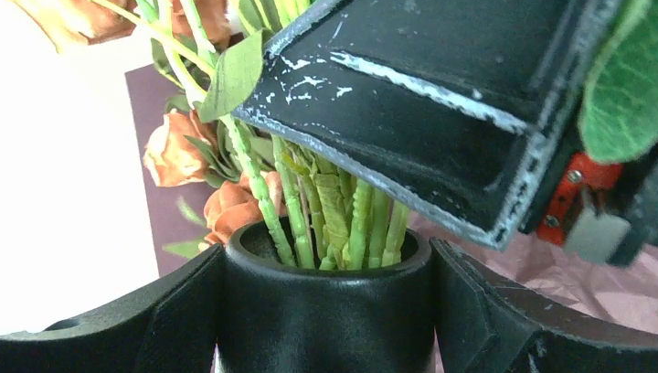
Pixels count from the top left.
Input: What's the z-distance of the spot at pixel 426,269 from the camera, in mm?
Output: 117mm
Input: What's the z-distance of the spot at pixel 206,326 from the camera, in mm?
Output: 115mm
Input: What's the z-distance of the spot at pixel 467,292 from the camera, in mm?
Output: 104mm
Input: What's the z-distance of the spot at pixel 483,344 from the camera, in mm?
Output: 93mm
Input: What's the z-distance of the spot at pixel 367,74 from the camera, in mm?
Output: 85mm
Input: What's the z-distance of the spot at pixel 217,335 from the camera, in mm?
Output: 124mm
